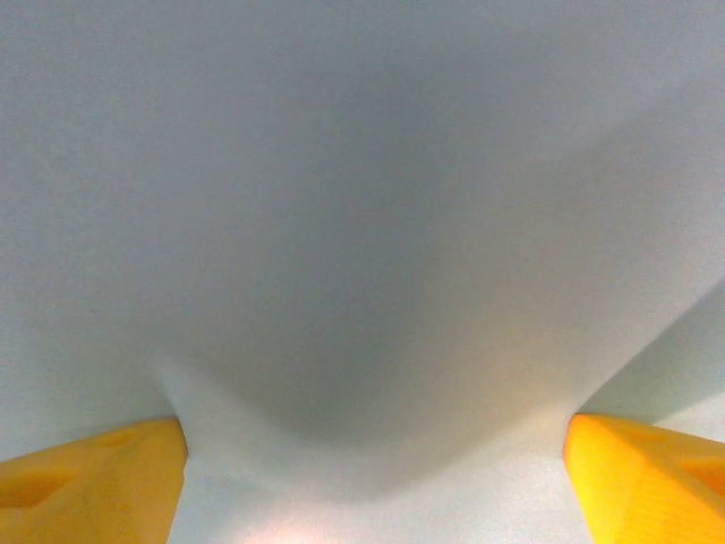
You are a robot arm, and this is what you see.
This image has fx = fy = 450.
**Is it more than 0.03 meters from the camera to the spot at pixel (301,19)? Reply YES or NO.**
YES

**Does the spot at pixel (346,111) appear closer to the camera than the spot at pixel (202,367) in this picture? Reply YES or NO.**
YES

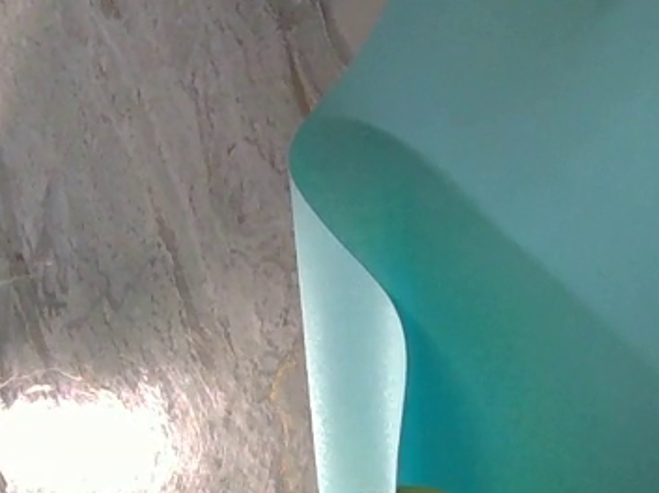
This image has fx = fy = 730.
**Is it more than 0.04 meters from the camera to the spot at pixel (583,342)? Reply YES or NO.**
YES

**Does the spot at pixel (230,36) appear closer to the camera than the spot at pixel (620,477) in this picture? Reply YES or NO.**
NO

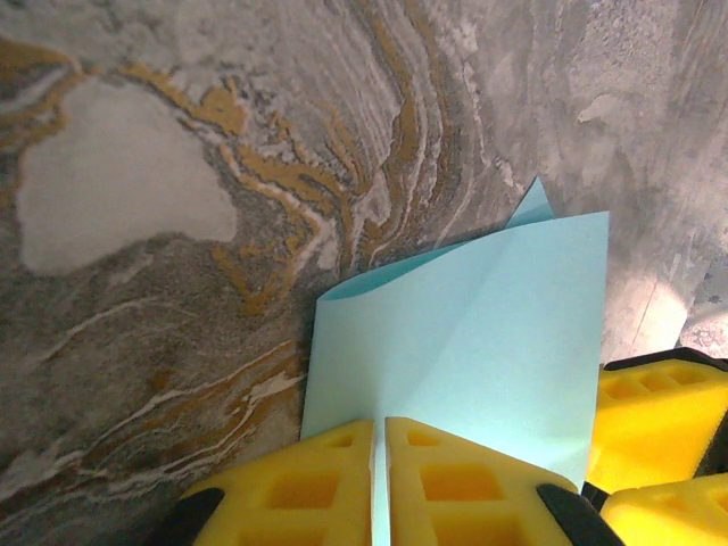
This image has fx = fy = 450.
**Is it more than 0.04 meters from the camera to the spot at pixel (530,484)? Reply YES or NO.**
YES

**Does the spot at pixel (585,54) appear closer to the camera than the spot at pixel (424,191) in this picture? Reply YES or NO.**
NO

